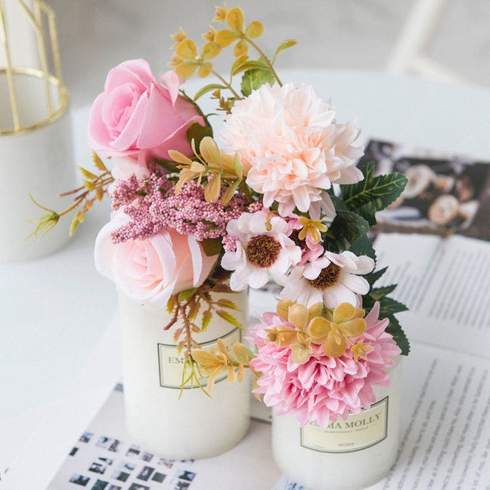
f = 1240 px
How wide is the white ceramic vase at [163, 387] where the fingers would close on it?
A) 0.054m
B) 0.090m
B

The length of the candle jar label at [349, 431] is what?
A) 0.057m
B) 0.023m
C) 0.036m
A

Report the longest visible dimension of the pink rose at [152, 263].
A) 0.118m
B) 0.066m
B

From end to end, how long is the pale pink carnation at [322, 373]?
A) 0.079m
B) 0.056m
A

Order the white ceramic vase at [163, 387] and the pink rose at [152, 263] by distance to the camera: which is closest?
A) the pink rose
B) the white ceramic vase
A

What depth does the camera see the candle jar label at [349, 431] at?
A) 0.431m
B) 0.239m
C) 1.403m
D) 0.778m
D

